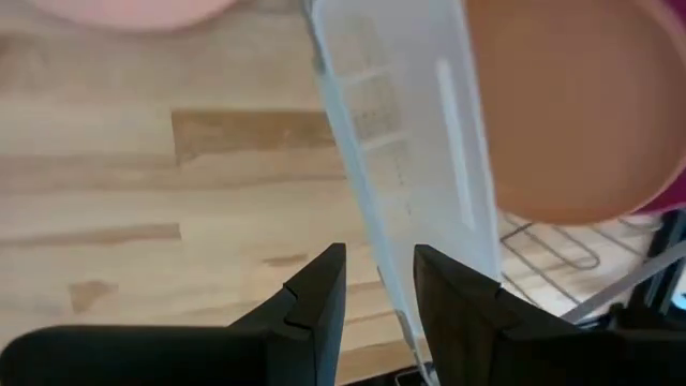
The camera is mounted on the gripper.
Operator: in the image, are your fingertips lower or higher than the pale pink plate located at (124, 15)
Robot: lower
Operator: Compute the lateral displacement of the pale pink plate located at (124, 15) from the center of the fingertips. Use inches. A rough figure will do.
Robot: left 6
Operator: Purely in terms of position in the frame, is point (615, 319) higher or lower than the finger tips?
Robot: lower
